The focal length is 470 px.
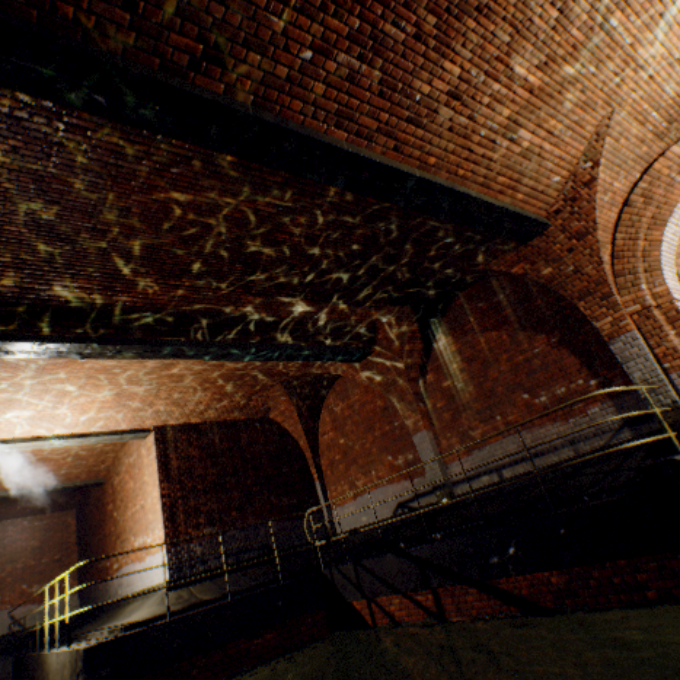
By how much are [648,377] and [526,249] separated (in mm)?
2915

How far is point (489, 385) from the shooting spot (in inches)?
413

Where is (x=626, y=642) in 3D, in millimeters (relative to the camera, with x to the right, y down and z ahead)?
(3628, 3829, 6422)

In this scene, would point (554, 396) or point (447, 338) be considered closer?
point (554, 396)

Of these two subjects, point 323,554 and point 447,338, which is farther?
point 323,554

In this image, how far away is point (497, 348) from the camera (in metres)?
10.4

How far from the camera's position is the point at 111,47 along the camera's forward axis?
144 inches

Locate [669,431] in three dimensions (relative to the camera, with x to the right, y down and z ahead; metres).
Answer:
(4.86, 1.33, 7.32)

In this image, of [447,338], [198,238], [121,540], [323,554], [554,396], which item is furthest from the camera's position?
[121,540]

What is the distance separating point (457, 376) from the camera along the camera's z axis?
36.5ft

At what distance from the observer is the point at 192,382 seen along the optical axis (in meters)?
11.4

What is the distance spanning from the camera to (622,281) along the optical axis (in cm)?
842

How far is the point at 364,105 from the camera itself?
16.7ft

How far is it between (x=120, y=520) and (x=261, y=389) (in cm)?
627

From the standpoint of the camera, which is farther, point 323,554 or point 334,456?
point 334,456

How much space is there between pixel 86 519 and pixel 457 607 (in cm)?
1519

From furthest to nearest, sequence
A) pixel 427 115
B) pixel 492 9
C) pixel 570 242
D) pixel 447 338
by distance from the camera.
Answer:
pixel 447 338, pixel 570 242, pixel 427 115, pixel 492 9

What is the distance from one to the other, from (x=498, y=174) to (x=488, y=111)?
1.22 metres

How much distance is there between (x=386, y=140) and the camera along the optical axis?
5.59m

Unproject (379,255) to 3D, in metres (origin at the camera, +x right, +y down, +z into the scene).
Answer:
(0.70, -1.56, 8.49)

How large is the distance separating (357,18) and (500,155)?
3169mm

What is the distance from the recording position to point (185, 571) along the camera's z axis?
11.4 m

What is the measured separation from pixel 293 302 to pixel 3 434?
7.41 m
